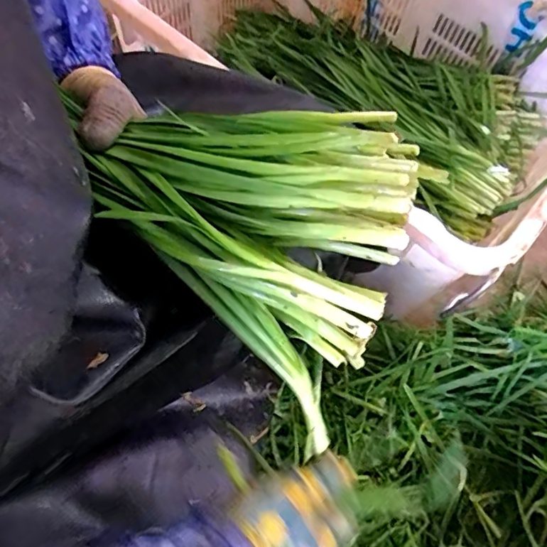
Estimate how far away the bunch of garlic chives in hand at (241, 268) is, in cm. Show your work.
Opposite edges: (84, 157), (324, 425)
Actual size ≈ 22.3 cm
Apparent size = √((324 - 84)² + (425 - 157)²) = 360 px
Focal length ≈ 490 px
Depth = focal length × actual size / apparent size = 490 × 22.3 / 360 = 30.4 cm
